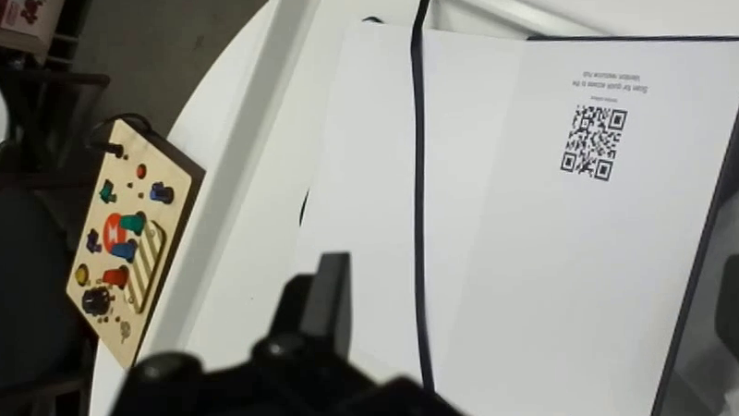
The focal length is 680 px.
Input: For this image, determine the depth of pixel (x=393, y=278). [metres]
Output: 0.438
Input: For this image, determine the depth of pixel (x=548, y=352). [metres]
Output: 0.336
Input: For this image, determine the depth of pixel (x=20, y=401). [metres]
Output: 1.300
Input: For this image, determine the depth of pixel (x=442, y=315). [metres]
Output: 0.407
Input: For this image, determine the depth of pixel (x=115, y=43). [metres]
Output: 2.283
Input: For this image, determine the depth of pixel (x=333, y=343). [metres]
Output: 0.123
